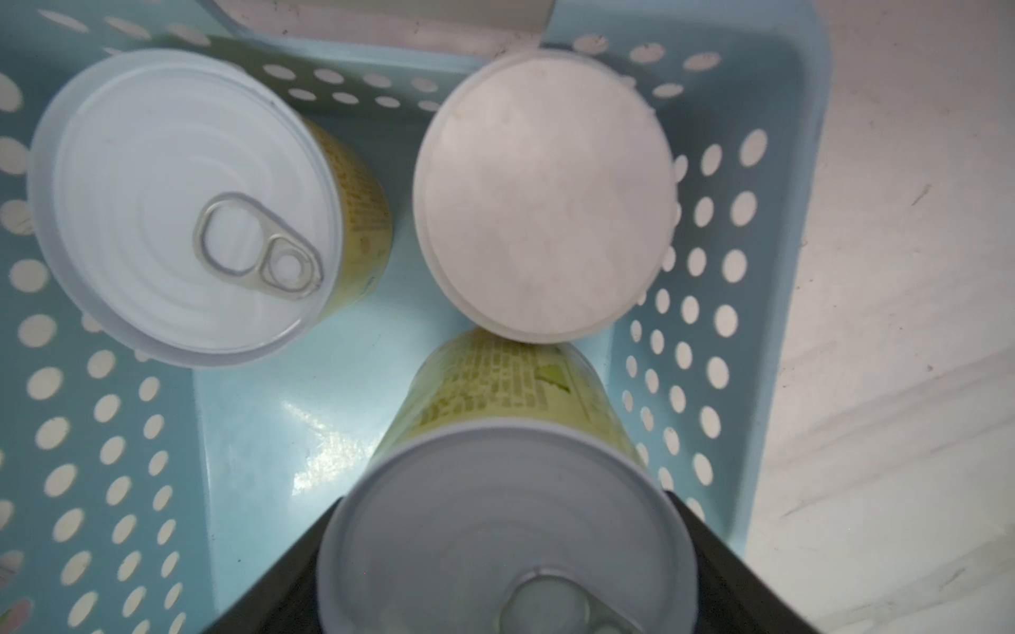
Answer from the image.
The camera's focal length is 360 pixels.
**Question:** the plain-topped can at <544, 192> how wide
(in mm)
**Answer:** 64 mm.

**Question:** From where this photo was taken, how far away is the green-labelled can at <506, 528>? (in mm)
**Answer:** 66 mm.

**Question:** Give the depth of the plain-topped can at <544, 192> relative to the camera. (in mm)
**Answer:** 85 mm.

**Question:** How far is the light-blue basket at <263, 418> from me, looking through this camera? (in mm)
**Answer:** 165 mm.

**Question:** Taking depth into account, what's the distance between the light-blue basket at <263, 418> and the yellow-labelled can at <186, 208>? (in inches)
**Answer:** 4.2 in.

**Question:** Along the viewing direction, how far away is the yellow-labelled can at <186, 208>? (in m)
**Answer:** 0.092 m.

